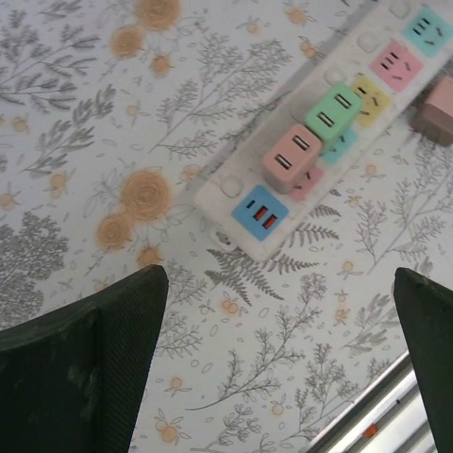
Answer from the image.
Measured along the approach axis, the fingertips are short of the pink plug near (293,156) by twelve centimetres.
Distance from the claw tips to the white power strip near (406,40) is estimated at twenty-six centimetres.
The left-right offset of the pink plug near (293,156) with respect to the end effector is one centimetre right.
